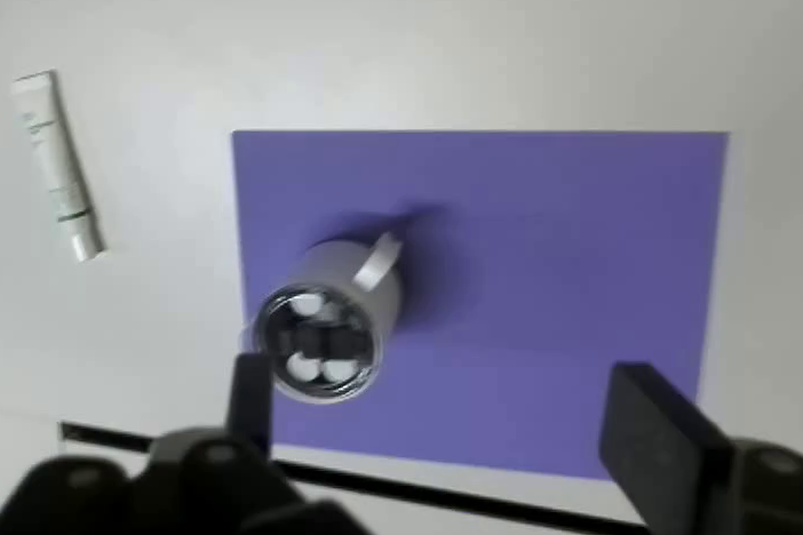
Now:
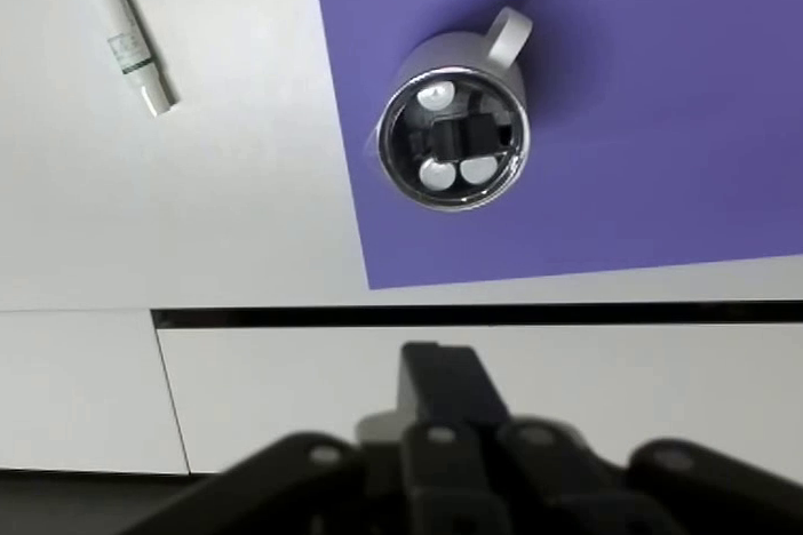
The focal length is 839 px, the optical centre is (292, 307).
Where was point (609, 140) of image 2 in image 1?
[470, 352]
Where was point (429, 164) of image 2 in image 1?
[295, 358]
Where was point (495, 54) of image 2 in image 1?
[360, 278]
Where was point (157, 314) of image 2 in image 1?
[65, 427]
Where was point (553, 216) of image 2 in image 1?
[418, 407]
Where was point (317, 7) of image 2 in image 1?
[233, 196]
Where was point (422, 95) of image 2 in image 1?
[295, 300]
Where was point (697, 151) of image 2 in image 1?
[544, 376]
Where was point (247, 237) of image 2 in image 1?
[152, 374]
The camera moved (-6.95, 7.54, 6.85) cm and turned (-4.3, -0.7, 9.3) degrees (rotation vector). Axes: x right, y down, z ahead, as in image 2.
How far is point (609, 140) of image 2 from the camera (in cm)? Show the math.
Match in image 1: (470, 352)
Lens distortion: small
With the camera's turn undone = (470, 352) rotated by (4.3, 0.7, -9.3) degrees = (481, 259)
Shift in x = 481 - 609 = -128 px
Pixels from centre = 481 - 292 = 189 px
Depth = (focal length × move right - pixels from centre × move ahead) / shift = (839 × (-6.95) - 189 × 6.85) / (-128) = (-5831.05 - 1294.65) / (-128) = -7125.7 / (-128) = 55.7 cm
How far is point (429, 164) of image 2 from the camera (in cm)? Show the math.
Match in image 1: (295, 358)
Lens distortion: small
With the camera's turn undone = (295, 358) rotated by (4.3, 0.7, -9.3) degrees = (308, 293)
Shift in y = 293 - 164 = 129 px
Pixels from centre = 293 - 307 = -14 px
Depth = (focal length × move down - pixels from centre × move ahead) / shift = (839 × 7.54 - (-14) × 6.85) / 129 = (6326.06 - (-95.9)) / 129 = 6421.96 / 129 = 49.8 cm
